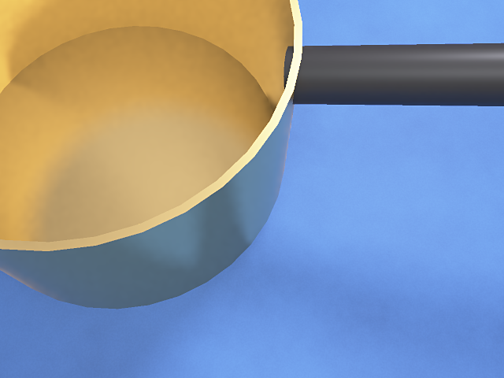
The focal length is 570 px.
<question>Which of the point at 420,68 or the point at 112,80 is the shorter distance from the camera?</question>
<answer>The point at 420,68 is nearer.</answer>
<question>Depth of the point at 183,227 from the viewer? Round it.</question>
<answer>0.19 metres from the camera.</answer>
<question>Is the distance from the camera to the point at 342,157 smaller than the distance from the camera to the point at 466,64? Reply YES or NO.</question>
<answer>NO</answer>
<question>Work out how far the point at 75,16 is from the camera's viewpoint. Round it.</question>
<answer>Close to 0.31 metres.</answer>
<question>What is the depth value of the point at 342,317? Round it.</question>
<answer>It's roughly 0.26 metres from the lens.</answer>
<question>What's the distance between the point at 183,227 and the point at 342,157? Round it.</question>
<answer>Roughly 0.13 metres in a straight line.</answer>
